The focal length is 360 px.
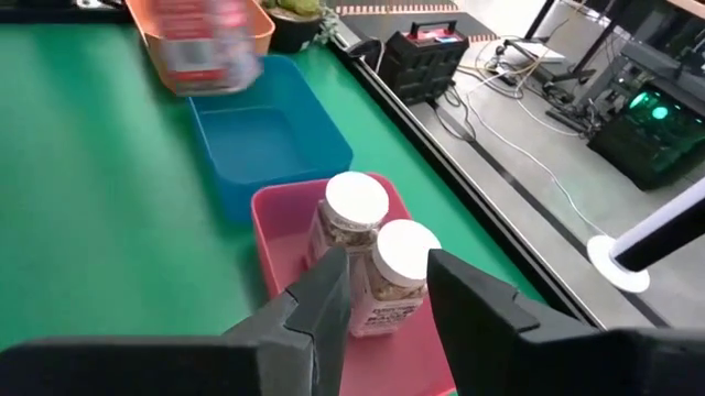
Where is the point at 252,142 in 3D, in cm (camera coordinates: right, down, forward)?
(-12.3, -6.9, 42.8)

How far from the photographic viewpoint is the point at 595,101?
111.40 inches

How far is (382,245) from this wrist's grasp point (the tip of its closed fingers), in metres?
0.12

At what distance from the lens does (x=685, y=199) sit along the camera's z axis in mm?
1502

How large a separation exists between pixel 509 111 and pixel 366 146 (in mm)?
2495

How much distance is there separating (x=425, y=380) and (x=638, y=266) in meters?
1.96

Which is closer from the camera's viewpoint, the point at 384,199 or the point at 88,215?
the point at 384,199

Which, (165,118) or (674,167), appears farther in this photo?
(674,167)

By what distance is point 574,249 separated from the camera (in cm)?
184.7

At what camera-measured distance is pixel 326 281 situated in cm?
8.0

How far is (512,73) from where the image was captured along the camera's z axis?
304.9 cm

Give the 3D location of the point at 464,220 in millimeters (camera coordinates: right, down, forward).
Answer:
(132, 25, 437)

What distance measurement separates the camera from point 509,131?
2453 mm

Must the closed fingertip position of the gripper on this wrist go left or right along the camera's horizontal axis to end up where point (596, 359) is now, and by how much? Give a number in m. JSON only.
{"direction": "right", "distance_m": 0.018}

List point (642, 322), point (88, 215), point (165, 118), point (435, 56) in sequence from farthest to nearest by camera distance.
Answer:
1. point (435, 56)
2. point (642, 322)
3. point (165, 118)
4. point (88, 215)

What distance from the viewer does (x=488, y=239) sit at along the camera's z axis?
1.409ft

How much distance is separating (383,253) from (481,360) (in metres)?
0.15

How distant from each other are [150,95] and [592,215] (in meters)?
2.34

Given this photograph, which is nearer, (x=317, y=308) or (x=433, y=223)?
(x=317, y=308)

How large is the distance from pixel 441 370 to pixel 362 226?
150mm

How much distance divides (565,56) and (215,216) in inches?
156.61

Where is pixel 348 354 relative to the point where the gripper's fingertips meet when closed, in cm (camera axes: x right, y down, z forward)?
(-1.6, 10.6, 18.0)

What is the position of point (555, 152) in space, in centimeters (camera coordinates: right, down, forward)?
(136.1, -32.6, 243.2)

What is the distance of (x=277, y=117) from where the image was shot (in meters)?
0.46

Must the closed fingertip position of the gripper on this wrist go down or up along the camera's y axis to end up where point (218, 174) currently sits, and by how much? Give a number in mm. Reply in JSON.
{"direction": "up", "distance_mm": 40}

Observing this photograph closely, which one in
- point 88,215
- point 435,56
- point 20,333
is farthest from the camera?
point 435,56

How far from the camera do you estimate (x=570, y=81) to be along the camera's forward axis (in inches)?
125.55
